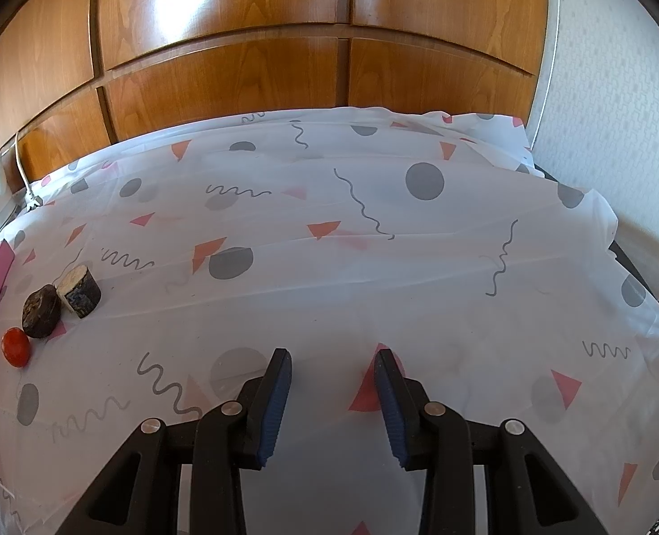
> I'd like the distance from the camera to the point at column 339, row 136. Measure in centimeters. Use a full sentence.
Seen from the camera, the point at column 339, row 136 lies at a depth of 27.1 centimeters.
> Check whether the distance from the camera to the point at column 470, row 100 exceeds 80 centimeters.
No
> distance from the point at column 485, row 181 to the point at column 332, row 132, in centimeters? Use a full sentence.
From the point at column 485, row 181 to the point at column 332, row 132 it is 16.6 centimeters.
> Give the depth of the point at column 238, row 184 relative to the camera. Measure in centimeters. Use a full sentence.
In camera coordinates, the point at column 238, row 184 has a depth of 24.7 centimeters.
